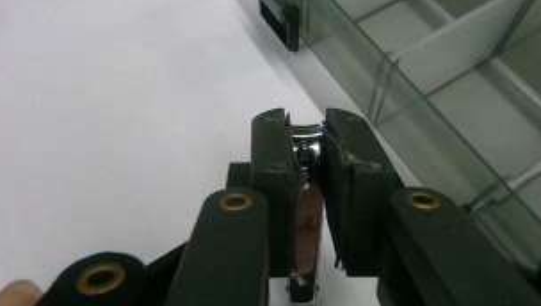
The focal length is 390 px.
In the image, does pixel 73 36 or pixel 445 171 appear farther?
pixel 73 36

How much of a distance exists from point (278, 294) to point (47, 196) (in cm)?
9.8

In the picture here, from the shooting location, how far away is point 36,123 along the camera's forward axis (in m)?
0.168

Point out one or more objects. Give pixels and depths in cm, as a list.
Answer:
- dark latch (278, 15): 15.3 cm

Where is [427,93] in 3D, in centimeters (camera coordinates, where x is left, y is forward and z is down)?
(-6.5, 15.7, -2.5)

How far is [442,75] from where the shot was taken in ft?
0.490

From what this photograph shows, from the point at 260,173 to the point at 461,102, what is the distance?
113 millimetres

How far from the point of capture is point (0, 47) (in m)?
0.189

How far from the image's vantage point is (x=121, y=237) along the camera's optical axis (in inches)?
5.65

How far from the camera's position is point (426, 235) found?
2.47 inches

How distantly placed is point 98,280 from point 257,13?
152mm

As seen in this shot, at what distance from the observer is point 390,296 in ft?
0.238

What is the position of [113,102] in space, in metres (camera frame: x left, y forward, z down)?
(0.068, 0.169, -0.022)

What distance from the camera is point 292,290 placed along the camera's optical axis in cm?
11.1

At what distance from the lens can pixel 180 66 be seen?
17.5cm

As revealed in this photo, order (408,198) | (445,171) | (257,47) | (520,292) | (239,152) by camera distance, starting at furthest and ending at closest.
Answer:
(257,47) > (239,152) > (445,171) > (408,198) > (520,292)

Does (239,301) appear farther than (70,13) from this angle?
No
